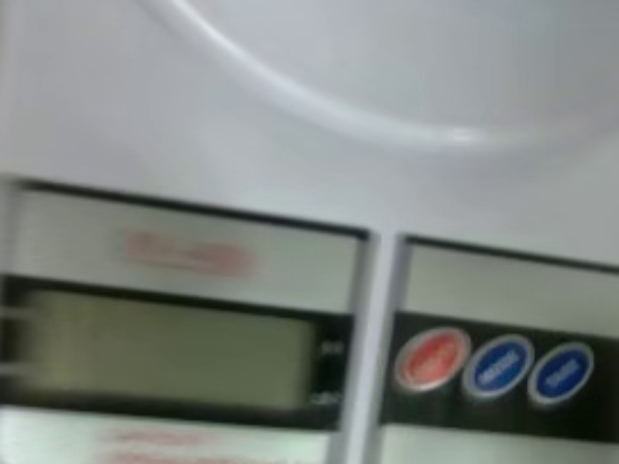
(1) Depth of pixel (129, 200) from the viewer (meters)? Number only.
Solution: 0.14
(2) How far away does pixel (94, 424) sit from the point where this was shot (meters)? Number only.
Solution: 0.14
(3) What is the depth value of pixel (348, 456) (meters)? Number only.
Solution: 0.15
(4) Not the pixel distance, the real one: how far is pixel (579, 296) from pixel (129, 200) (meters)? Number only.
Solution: 0.09
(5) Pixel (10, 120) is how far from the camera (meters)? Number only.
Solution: 0.14
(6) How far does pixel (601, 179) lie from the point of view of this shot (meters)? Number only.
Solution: 0.15
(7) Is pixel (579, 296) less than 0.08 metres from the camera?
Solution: no
